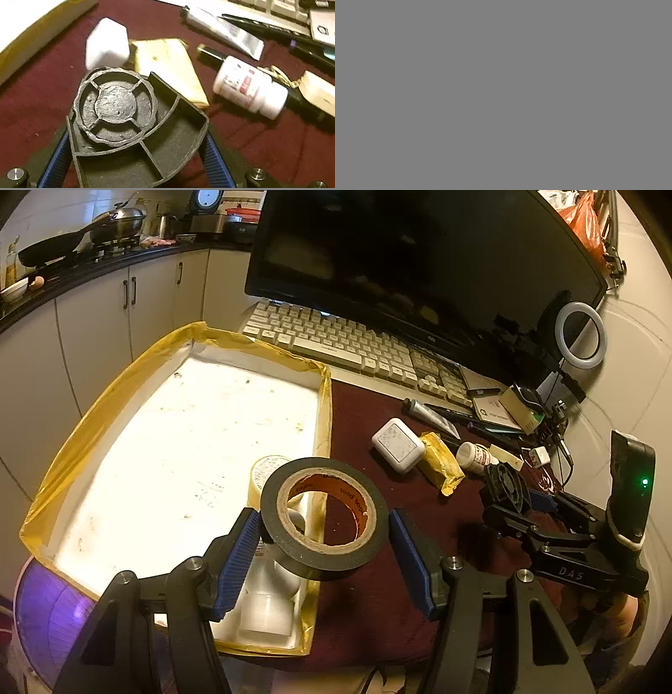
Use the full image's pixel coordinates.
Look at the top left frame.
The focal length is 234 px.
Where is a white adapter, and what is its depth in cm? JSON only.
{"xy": [106, 43], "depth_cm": 19.8}
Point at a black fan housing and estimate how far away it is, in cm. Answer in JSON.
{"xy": [135, 131], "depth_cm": 10.3}
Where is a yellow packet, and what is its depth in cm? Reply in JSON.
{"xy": [166, 63], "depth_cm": 19.7}
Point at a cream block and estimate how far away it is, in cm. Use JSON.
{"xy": [325, 97], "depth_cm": 15.1}
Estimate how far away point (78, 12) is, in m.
0.29
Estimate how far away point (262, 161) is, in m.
0.15
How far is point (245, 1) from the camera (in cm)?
27.7
